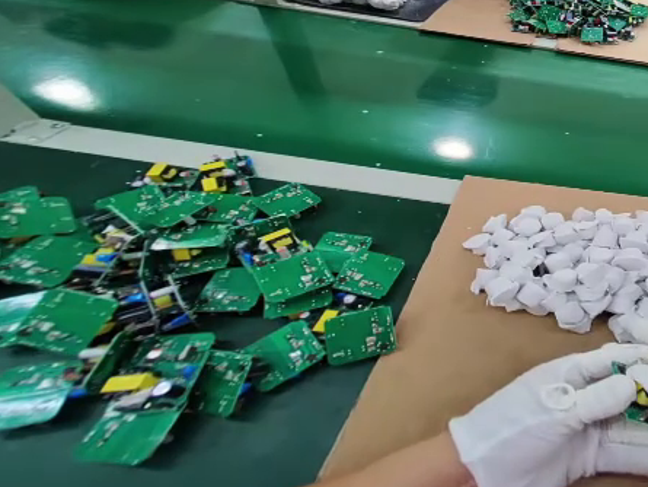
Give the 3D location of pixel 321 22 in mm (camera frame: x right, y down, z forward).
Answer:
(-39, -503, 841)

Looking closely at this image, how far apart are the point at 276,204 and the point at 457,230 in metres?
0.16

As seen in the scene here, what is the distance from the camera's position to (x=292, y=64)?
97.6 centimetres

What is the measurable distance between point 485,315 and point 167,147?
1.296 ft

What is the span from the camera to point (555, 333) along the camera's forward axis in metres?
0.36

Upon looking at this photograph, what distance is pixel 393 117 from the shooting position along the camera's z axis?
51.13 inches

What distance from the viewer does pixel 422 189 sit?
47.9 centimetres

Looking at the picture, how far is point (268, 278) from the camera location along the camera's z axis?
1.382 feet

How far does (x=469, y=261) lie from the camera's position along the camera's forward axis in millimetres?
415

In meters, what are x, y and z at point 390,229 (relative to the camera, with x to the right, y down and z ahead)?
(0.051, -0.012, 0.462)

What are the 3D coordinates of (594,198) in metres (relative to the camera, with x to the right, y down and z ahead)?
(0.226, -0.040, 0.386)

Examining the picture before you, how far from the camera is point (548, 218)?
15.22 inches

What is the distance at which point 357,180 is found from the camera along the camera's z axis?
510mm

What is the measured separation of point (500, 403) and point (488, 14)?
31.32 inches

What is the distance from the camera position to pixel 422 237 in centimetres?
44.6
